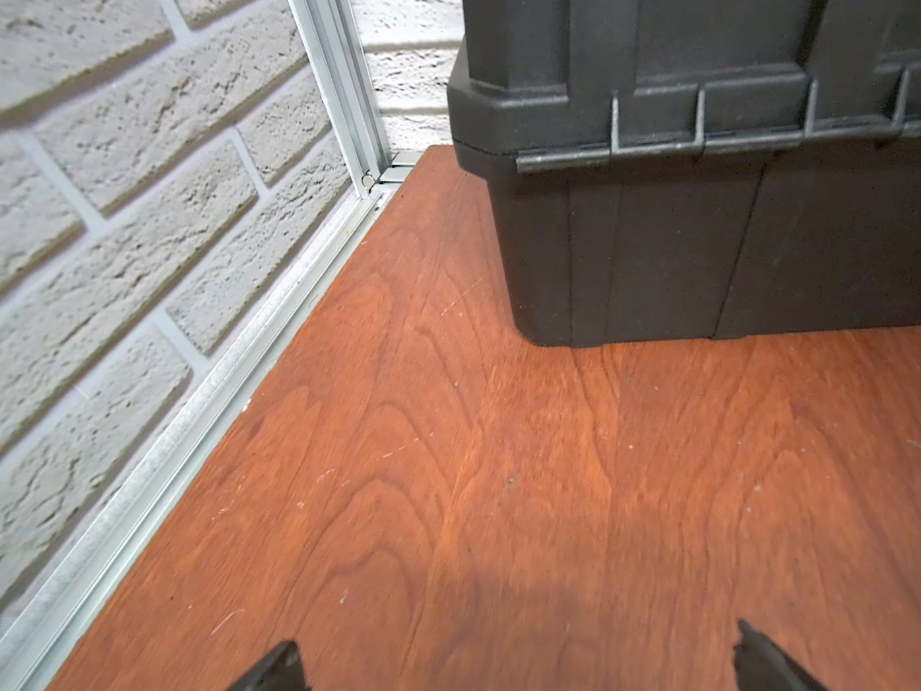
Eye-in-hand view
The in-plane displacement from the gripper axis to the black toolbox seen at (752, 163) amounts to 75 mm to the right and 87 mm up.
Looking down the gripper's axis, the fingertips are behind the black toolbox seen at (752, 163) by 100 mm.
